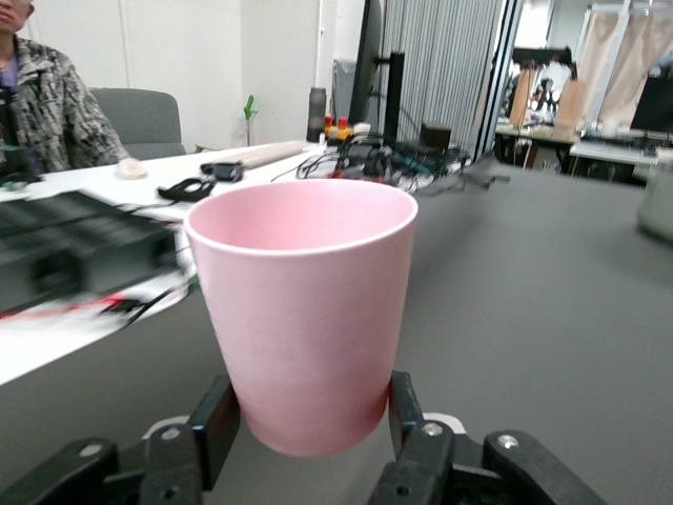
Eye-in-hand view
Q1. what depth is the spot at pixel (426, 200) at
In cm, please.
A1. 93

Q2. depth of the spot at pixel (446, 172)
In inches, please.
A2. 47

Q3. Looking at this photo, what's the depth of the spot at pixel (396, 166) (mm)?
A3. 1138

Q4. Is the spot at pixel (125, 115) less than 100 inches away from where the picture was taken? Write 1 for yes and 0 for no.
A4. 1

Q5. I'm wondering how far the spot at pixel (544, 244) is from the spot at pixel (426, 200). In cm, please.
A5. 29

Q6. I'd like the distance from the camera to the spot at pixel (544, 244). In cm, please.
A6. 72

